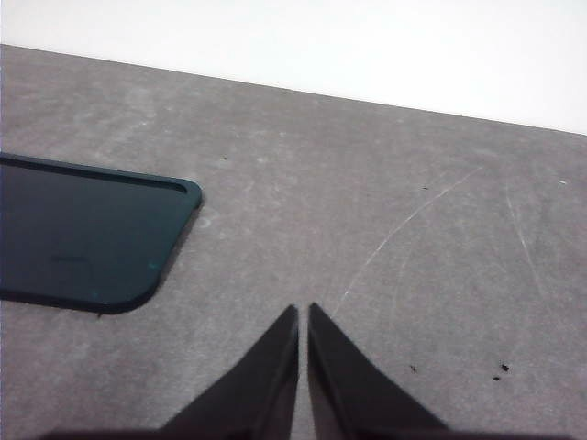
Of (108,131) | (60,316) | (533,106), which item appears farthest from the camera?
(533,106)

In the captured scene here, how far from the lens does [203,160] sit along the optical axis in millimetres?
437

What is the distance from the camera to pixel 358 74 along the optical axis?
2.173 ft

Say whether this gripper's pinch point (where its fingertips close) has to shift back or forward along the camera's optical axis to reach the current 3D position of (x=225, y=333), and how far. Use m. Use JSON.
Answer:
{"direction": "forward", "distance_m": 0.132}

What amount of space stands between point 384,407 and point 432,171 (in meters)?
0.454

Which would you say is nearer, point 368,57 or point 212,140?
point 212,140

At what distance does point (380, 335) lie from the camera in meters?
0.272

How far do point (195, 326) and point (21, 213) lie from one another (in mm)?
179

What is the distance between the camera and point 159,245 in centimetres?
31.0

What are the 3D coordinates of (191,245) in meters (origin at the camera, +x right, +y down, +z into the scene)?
(-0.085, 0.021, 0.321)

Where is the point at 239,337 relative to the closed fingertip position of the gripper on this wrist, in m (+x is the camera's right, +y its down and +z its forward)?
(-0.038, 0.044, 0.131)

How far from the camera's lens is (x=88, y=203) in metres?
0.342

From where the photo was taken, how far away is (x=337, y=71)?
661 mm

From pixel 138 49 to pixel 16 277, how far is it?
50.5cm

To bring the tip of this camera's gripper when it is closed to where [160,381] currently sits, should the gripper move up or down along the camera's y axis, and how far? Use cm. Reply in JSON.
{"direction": "down", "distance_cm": 5.8}

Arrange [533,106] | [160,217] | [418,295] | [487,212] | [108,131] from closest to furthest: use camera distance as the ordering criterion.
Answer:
[418,295] → [160,217] → [487,212] → [108,131] → [533,106]

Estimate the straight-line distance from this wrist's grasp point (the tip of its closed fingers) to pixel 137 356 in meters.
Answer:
0.153

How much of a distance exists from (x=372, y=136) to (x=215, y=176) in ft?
0.813

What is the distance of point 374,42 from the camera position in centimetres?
63.5

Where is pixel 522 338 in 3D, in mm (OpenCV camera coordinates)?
(153, 83, 287)

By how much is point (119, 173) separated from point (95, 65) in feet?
1.160

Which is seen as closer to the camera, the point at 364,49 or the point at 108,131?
the point at 108,131

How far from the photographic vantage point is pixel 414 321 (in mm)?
286

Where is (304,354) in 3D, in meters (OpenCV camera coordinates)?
(0.002, 0.082, 0.250)

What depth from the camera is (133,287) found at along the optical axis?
0.883ft

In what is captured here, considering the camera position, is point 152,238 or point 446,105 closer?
point 152,238

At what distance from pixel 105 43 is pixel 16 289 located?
1.747ft
